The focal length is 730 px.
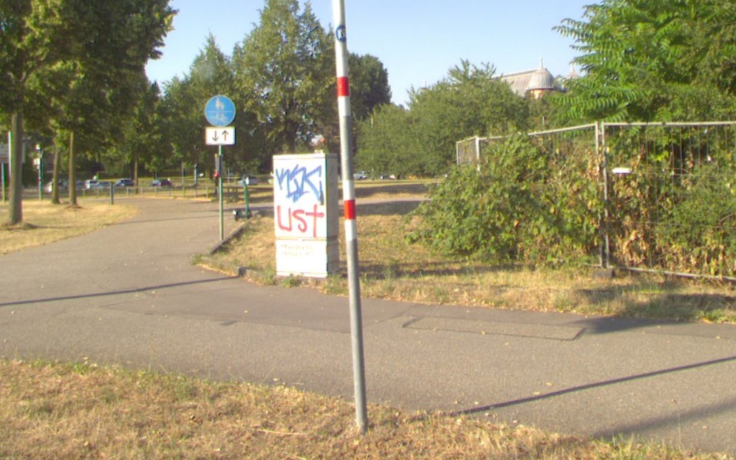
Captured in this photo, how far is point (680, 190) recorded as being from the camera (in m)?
9.45

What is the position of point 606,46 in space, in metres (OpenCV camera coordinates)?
(3.51, -2.59, 10.54)

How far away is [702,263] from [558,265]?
1.72m

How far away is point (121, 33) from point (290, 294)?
1213cm

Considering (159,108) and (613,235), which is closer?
(613,235)

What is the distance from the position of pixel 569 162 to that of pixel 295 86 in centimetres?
2135

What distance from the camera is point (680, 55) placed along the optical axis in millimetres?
8934

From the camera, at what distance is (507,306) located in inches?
286

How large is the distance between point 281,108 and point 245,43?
5010 mm

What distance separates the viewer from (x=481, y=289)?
7.69 metres

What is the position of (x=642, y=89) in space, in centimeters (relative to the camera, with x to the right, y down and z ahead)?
(348, -171, 909)

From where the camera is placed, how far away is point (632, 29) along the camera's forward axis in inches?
417

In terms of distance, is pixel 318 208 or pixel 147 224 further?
pixel 147 224

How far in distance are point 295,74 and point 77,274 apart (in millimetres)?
23217

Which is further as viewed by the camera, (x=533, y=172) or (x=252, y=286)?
(x=533, y=172)

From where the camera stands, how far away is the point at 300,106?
30702mm

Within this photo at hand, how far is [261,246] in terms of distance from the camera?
1338cm

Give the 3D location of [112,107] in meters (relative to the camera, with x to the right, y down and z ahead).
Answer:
(-10.66, -4.92, 30.08)

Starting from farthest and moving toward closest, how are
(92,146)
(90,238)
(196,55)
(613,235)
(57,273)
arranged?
(196,55)
(92,146)
(90,238)
(57,273)
(613,235)

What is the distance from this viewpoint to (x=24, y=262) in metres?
12.5

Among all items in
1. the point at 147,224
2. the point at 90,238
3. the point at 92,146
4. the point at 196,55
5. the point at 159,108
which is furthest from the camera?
the point at 159,108

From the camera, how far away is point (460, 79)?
2495 inches

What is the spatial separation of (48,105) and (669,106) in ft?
58.2
